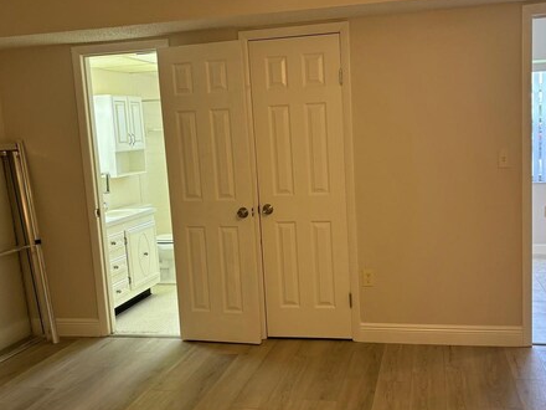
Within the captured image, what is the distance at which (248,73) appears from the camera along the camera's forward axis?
3952mm

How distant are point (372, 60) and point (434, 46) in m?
0.40

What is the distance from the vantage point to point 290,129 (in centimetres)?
393

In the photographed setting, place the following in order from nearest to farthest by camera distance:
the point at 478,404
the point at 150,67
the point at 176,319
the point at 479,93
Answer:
the point at 478,404, the point at 479,93, the point at 176,319, the point at 150,67

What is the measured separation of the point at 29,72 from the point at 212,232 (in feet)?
6.02

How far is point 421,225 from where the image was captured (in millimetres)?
3779

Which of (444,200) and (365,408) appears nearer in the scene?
(365,408)

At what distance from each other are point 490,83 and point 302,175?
1.34 meters

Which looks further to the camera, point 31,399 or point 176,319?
point 176,319

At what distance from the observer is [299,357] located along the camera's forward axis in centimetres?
377

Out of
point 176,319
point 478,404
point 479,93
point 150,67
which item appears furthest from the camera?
point 150,67

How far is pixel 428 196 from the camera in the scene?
3.74m

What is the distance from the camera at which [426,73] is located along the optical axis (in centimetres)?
365

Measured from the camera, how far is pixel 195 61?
397 cm

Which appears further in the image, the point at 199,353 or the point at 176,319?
the point at 176,319

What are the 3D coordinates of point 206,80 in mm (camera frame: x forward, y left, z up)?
(3960, 443, 839)

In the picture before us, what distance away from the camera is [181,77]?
158 inches

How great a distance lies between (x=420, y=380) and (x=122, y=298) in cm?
276

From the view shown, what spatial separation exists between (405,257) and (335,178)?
2.33ft

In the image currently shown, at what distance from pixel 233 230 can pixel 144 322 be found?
134cm

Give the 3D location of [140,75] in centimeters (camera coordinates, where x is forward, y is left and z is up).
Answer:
(655, 145, 143)

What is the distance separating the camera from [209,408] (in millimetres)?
3141

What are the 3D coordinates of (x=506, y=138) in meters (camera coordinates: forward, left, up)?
(3.57, -1.47, 0.42)
